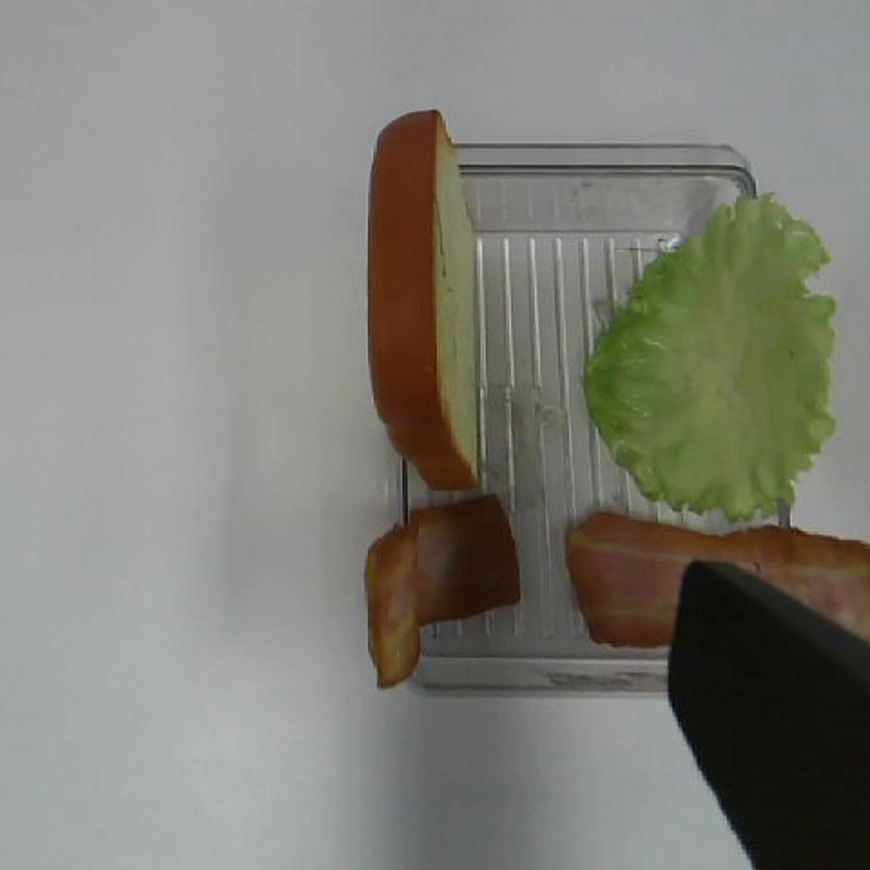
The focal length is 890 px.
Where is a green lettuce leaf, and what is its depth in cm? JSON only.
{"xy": [709, 367], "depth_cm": 34.0}
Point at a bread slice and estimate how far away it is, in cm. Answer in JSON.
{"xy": [423, 263], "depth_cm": 23.7}
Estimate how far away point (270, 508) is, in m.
0.354
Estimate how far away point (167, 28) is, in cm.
39.4
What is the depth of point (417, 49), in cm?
39.4
